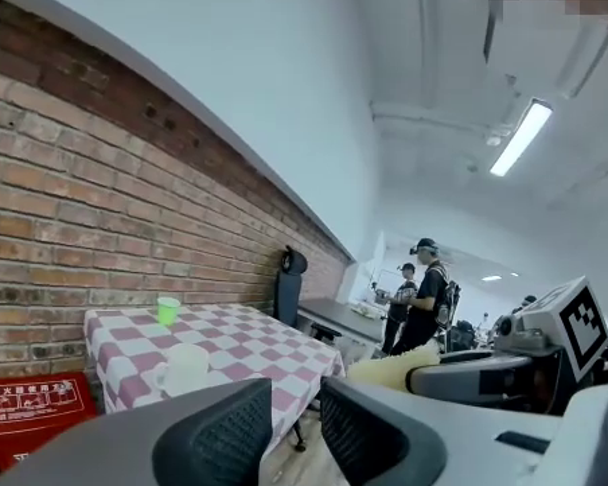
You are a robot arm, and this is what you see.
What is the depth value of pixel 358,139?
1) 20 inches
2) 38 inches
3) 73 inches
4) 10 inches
3)
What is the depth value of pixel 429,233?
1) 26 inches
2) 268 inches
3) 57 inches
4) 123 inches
4)
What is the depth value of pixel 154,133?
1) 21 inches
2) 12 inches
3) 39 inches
1)
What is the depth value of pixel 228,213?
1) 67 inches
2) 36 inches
2)
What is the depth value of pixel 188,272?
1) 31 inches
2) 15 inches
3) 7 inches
1)
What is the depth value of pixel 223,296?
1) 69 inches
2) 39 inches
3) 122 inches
2)
